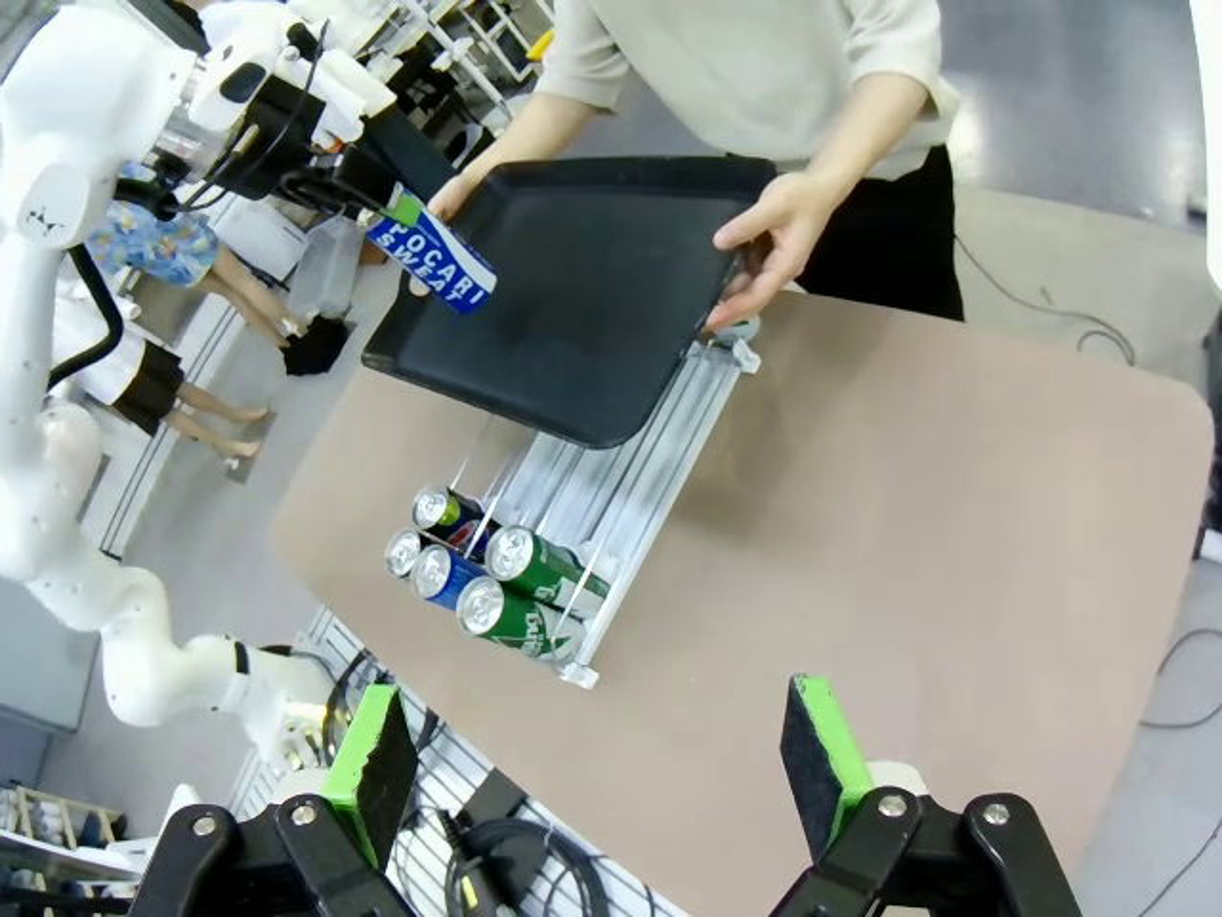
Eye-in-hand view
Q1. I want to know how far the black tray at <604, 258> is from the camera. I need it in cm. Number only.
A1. 62.5

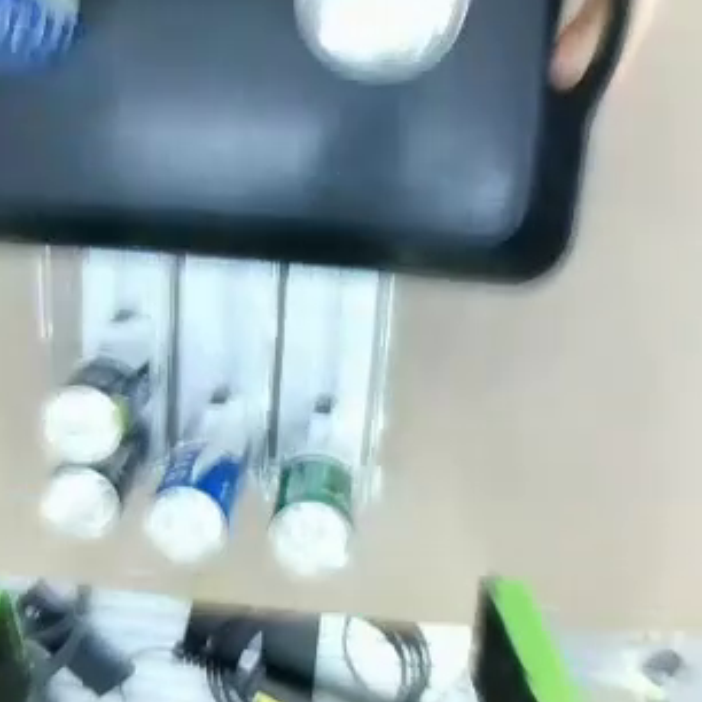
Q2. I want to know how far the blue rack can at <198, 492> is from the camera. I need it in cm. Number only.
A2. 49.6

